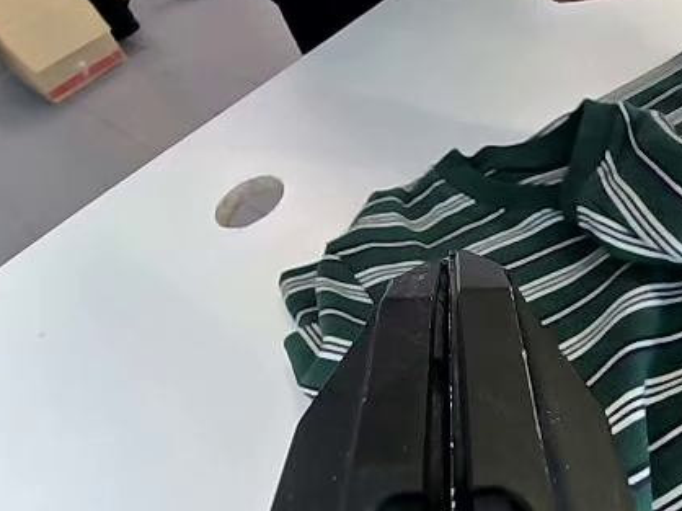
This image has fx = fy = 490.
If I'm looking through this camera, how far away is pixel (142,495)? Measure in cm.
25.0
Estimate the real-world distance between pixel (17,399) and pixel (317,418). Measure in cm.
32.1
Guess how far pixel (82,328) is from the lens. Measure in cm.
34.5
